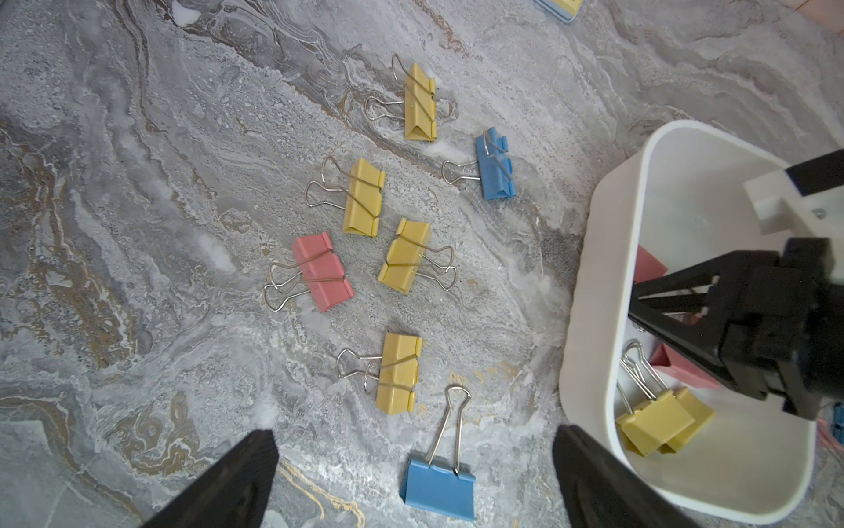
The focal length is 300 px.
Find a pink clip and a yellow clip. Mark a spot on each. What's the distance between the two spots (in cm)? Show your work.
Pink clip: at (321, 266), depth: about 20.6 cm
Yellow clip: at (365, 199), depth: about 21.8 cm
Offset in the image plane: about 5.5 cm
Depth offset = 21.8 - 20.6 = 1.2 cm
Straight-line distance = sqrt(offset in the image plane^2 + depth offset^2) = sqrt(5.5^2 + 1.2^2) = 5.6 cm
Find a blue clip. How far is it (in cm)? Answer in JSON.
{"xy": [490, 144], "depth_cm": 23.5}
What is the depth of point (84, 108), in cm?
20.7
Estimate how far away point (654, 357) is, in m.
0.253
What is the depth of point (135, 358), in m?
0.194
